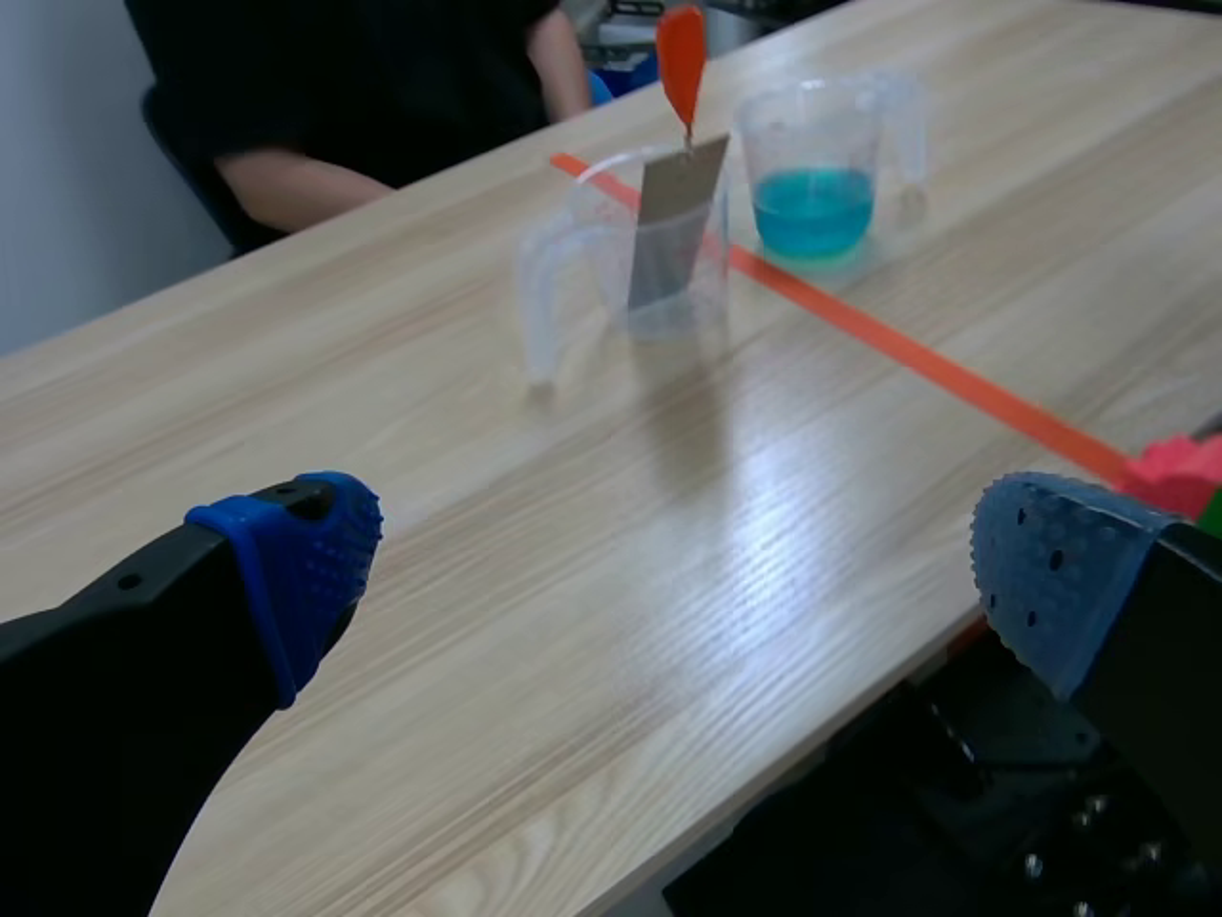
Input: In the camera image, which way does the gripper travel when it goes straight from the strip over to the tag near 680,180: left or right?
Output: Left.
Input: If the tag near 680,180 were nudged slightly rightward in the image, would it get farther sideways from the strip?
Output: No.
Input: To get the blue liquid more centred, should the arm rotate the camera a bit right?
Output: Yes.
Input: Sliding the blue liquid straight sideways out of the frame, which way is the longer trip, left or right?
Output: Left.
